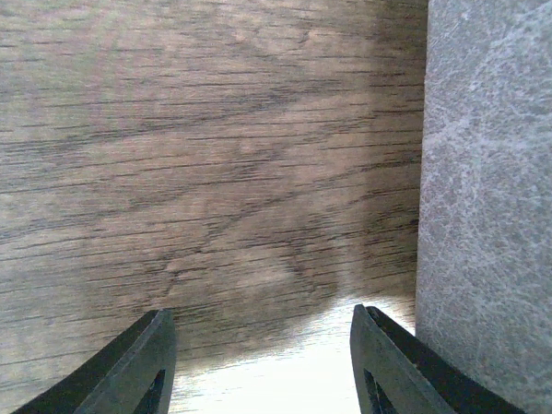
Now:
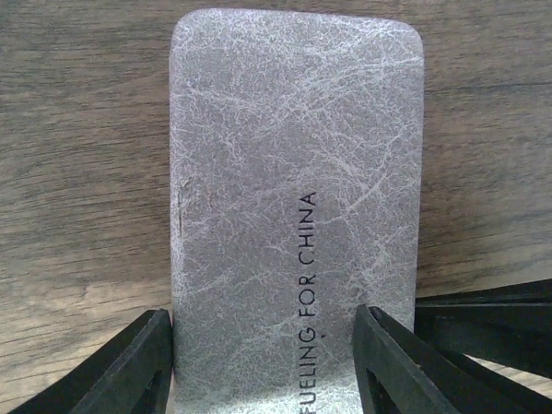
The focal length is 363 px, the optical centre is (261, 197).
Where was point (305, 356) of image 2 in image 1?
out of view
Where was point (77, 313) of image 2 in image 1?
[292, 63]
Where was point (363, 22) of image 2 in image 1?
out of view
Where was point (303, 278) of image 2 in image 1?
out of view
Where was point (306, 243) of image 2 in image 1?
out of view
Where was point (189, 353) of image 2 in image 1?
moved
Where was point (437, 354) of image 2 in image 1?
on the gripper
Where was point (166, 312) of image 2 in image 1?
on the gripper
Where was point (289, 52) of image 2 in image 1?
out of view
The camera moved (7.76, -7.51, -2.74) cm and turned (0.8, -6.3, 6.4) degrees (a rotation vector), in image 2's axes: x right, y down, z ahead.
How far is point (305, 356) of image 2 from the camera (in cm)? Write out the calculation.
Match in image 1: out of view, so can't triangulate
Depth: about 9.4 cm
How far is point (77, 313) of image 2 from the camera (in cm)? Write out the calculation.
Match in image 1: (292, 63)
Lens distortion: small
With the camera's turn undone = (292, 63) rotated by (-0.8, 6.3, -6.4) degrees = (317, 62)
Parallax in y = 62 - 313 = -251 px
Pixels from centre = 62 - 197 = -135 px
Depth = (focal length * move down - pixels from centre * move ahead) / parallax = (363 * (-7.51) - (-135) * (-2.74)) / (-251) = (-2726.13 - 369.9) / (-251) = -3096.03 / (-251) = 12.3 cm
